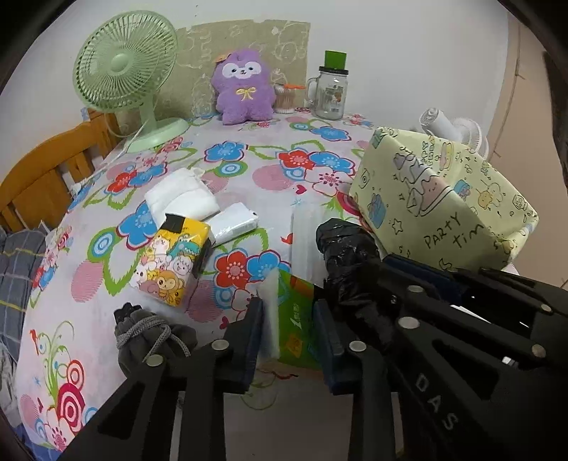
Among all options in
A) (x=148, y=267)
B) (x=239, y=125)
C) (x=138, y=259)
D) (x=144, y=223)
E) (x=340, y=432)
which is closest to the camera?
(x=340, y=432)

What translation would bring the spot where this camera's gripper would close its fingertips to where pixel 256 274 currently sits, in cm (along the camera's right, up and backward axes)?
(-2.5, 1.2, -5.2)

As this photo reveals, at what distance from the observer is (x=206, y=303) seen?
162mm

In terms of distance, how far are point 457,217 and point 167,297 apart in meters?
0.206

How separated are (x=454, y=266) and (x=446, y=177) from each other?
0.200 m

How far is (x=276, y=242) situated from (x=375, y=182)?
0.112 metres

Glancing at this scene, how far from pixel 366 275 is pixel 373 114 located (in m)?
0.731

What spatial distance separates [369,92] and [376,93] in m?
0.028

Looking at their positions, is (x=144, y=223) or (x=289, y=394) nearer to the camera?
(x=289, y=394)

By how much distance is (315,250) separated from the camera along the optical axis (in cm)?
20.1

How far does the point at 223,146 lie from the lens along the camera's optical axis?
340 mm

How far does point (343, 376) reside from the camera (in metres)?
0.064

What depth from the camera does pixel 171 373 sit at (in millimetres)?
62

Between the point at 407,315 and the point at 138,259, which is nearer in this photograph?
the point at 407,315

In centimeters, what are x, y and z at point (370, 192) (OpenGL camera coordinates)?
(8.4, 5.5, -20.1)

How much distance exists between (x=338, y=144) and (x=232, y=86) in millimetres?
272

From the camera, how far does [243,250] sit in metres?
0.199

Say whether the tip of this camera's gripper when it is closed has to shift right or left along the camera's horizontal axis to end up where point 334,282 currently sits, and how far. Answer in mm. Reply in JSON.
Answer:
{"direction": "right", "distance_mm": 30}

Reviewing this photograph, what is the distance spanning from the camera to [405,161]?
0.142 meters

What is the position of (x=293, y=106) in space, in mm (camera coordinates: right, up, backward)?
(19, 372, -487)

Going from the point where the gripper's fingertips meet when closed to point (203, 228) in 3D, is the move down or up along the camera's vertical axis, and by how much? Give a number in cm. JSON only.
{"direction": "up", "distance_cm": 5.0}

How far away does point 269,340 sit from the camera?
0.099 m

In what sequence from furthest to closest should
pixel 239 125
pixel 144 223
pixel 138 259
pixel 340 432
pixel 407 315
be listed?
pixel 239 125, pixel 144 223, pixel 138 259, pixel 340 432, pixel 407 315

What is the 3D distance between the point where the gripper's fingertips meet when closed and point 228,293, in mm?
61

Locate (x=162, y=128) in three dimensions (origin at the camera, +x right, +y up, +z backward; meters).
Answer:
(-0.284, 0.273, -0.385)

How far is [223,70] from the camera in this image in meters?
0.367

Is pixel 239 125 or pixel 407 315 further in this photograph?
pixel 239 125
